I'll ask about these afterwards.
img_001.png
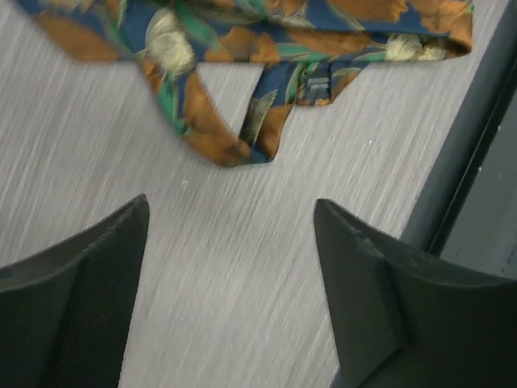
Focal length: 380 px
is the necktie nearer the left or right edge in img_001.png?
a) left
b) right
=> a
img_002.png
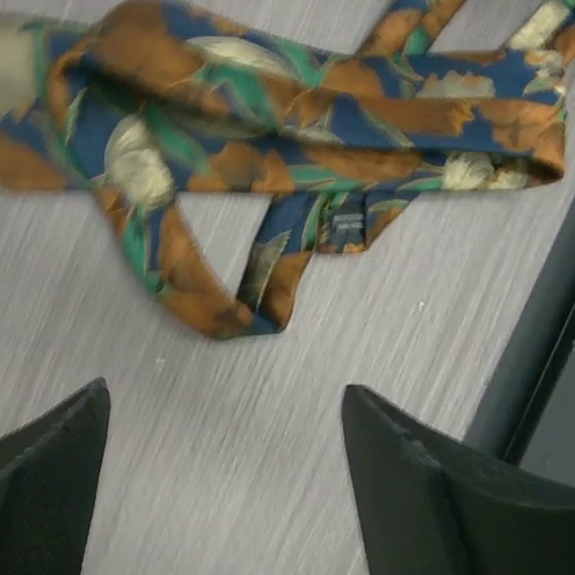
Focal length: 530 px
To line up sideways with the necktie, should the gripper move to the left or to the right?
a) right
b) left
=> b
